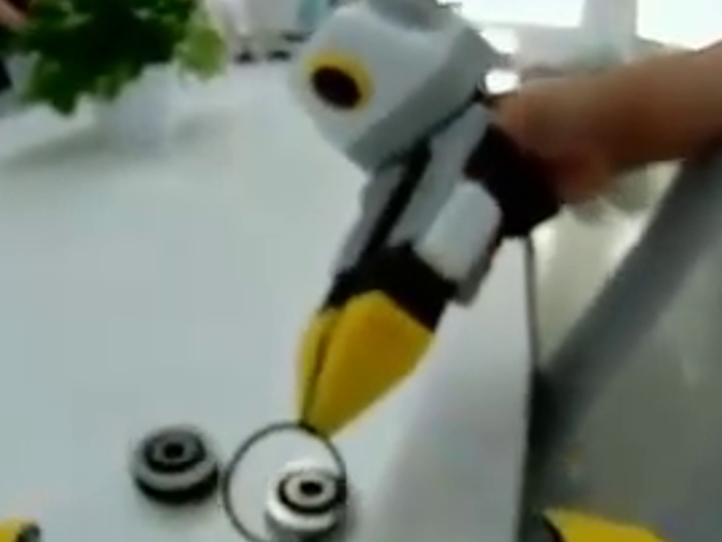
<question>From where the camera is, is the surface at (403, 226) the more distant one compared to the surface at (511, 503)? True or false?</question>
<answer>False</answer>
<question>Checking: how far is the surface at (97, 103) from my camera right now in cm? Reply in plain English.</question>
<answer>The camera sees the surface at (97, 103) at a depth of 79.2 cm.</answer>
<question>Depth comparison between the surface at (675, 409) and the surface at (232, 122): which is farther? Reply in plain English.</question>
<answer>Of the two, the surface at (675, 409) and the surface at (232, 122), the farther is the surface at (232, 122).</answer>
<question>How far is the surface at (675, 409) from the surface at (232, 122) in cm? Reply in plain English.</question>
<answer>The vector from the surface at (675, 409) to the surface at (232, 122) has a length of 91.3 cm.</answer>
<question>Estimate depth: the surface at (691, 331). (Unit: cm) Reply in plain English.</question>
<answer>The camera sees the surface at (691, 331) at a depth of 25.4 cm.</answer>
